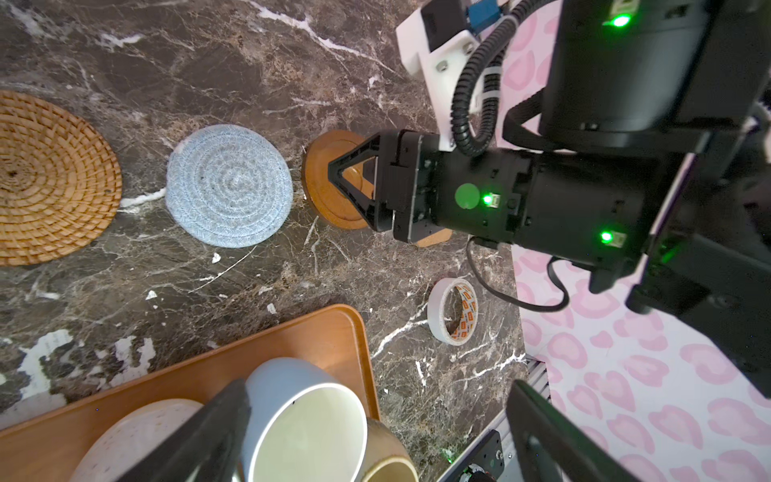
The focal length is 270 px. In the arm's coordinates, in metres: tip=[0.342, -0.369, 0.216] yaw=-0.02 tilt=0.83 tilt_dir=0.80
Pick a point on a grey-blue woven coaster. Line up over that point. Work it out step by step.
Grey-blue woven coaster: at (229, 181)
Where the gripper would land: (243, 318)
Offset right in the picture: about -0.019 m
Offset up in the picture: about 0.119 m
Picture right, in the arm's axes = (cos(yaw), sin(yaw)) = (cos(-0.02), sin(-0.02)) = (1.000, -0.020)
Picture up, in the arm's axes = (-sin(yaw), cos(yaw)) = (0.020, 1.000)
Move = offset right * picture right + offset up * picture up = -0.019 * (1.000, -0.020) + 0.119 * (0.020, 1.000) = (-0.017, 0.119) m
Target = tip + move = (0.342, -0.369) + (-0.017, 0.119) = (0.325, -0.250) m
Distance to move = sqrt((-0.017)^2 + 0.119^2) = 0.120 m
Lined up to begin with (within 0.02 m)? 0.120 >= 0.02, so no
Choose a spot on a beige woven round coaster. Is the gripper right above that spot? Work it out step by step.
Beige woven round coaster: at (60, 169)
Where the gripper would land: (243, 318)
Offset right in the picture: about -0.123 m
Offset up in the picture: about 0.109 m
Picture right, in the arm's axes = (cos(yaw), sin(yaw)) = (cos(-0.02), sin(-0.02)) = (1.000, -0.020)
Picture up, in the arm's axes = (-sin(yaw), cos(yaw)) = (0.020, 1.000)
Move = offset right * picture right + offset up * picture up = -0.123 * (1.000, -0.020) + 0.109 * (0.020, 1.000) = (-0.121, 0.111) m
Target = tip + move = (0.342, -0.369) + (-0.121, 0.111) = (0.221, -0.258) m
Distance to move = sqrt((-0.121)^2 + 0.111^2) = 0.164 m
Lined up (within 0.02 m)? 0.164 >= 0.02, so no
